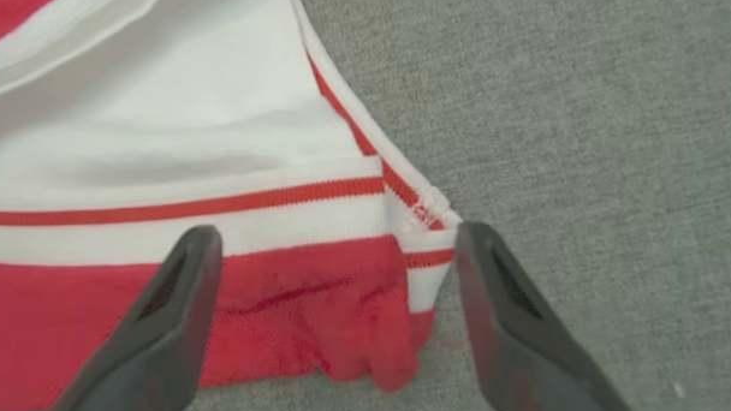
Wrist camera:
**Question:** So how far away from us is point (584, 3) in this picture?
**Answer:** Estimated at 5.9 in.

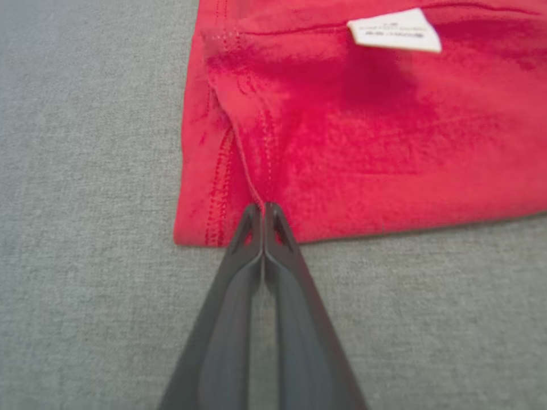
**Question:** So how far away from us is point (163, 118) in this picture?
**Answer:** Estimated at 5.2 in.

